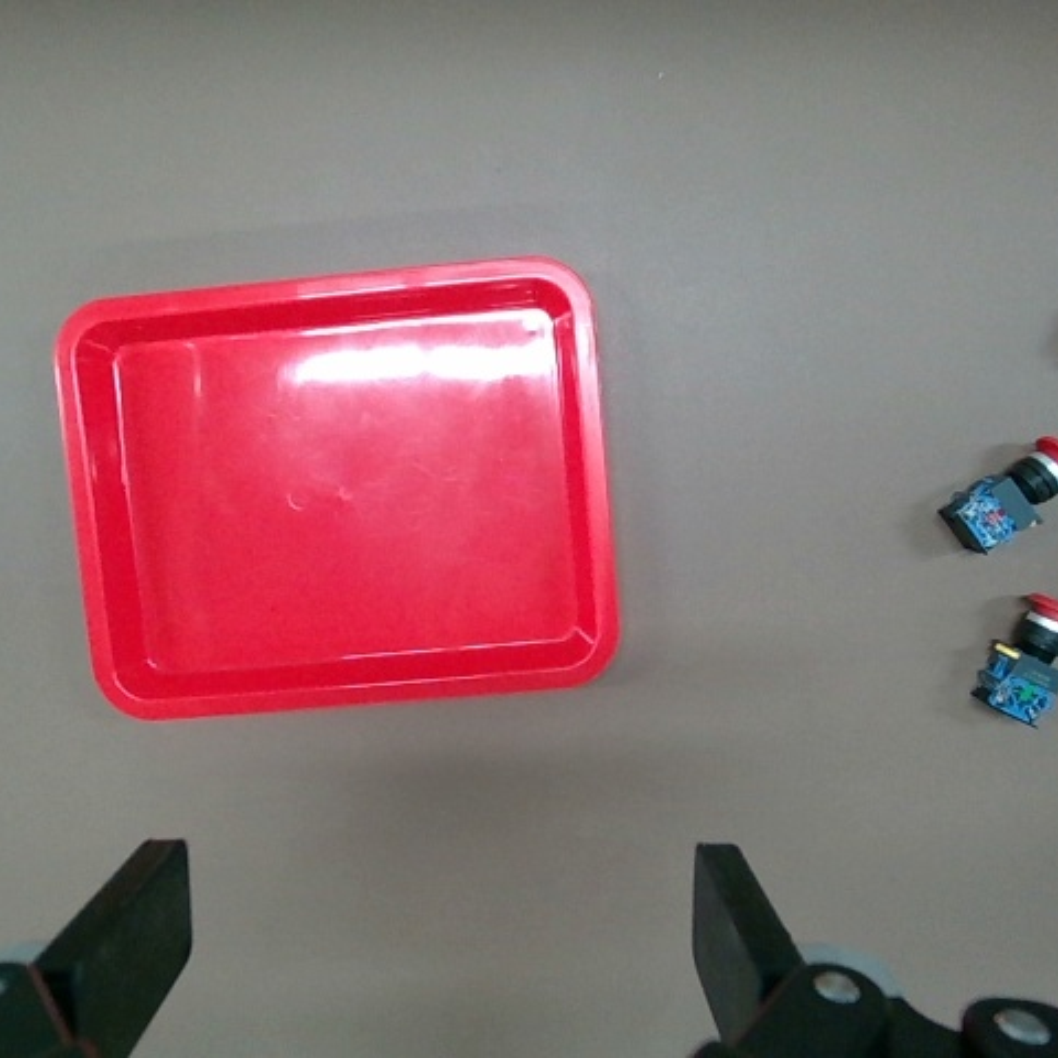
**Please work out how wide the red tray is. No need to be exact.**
33 centimeters

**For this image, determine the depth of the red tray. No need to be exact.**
55 centimeters

